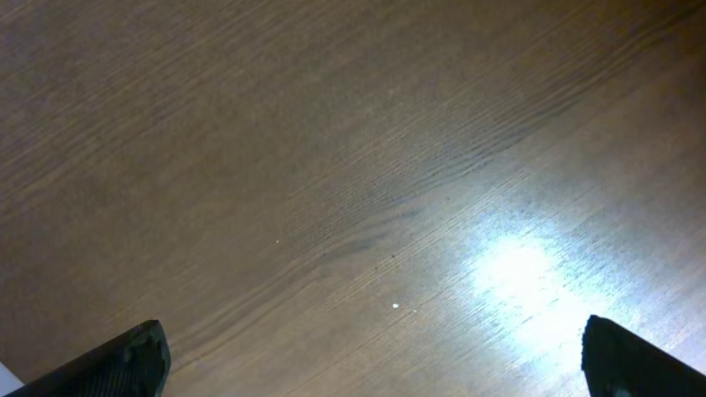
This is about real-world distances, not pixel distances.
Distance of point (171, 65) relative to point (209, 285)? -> 16.9 cm.
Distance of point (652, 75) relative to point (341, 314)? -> 35.0 cm.
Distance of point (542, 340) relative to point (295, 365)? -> 23.5 cm.
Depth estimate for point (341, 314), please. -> 34.4 cm.
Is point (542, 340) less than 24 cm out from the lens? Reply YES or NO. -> NO.
